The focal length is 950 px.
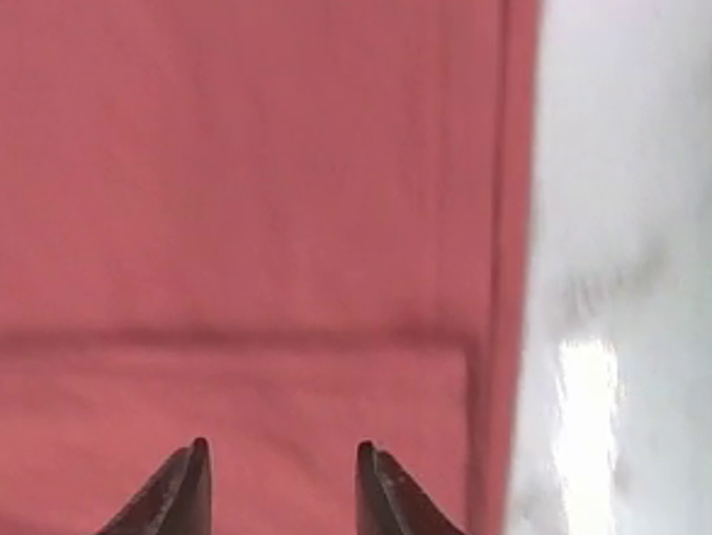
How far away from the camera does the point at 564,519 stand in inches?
11.01

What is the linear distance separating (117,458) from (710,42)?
212 mm

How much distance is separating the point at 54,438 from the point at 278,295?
88 mm

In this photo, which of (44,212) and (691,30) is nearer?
(691,30)

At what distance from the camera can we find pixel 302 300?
0.939ft

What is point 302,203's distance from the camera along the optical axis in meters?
0.28

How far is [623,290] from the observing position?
275 millimetres

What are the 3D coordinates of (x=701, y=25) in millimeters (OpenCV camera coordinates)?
(93, -65, 270)

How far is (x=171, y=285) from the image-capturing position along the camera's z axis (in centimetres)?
29.1

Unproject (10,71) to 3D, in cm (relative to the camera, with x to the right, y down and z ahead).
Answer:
(-10.8, -6.1, 29.5)

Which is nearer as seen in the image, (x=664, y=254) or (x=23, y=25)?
(x=664, y=254)

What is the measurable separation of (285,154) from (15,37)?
0.307ft

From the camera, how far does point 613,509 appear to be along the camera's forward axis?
0.911 ft

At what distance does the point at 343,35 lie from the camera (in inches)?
11.07

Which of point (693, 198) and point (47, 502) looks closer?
point (693, 198)

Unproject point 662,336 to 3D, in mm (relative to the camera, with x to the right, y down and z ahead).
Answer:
(86, 20, 274)

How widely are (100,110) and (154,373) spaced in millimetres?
83

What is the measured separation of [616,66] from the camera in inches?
10.75

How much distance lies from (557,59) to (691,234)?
0.06 meters

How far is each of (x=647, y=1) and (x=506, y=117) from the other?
4.8 cm

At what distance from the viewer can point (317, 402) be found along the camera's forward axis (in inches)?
11.31
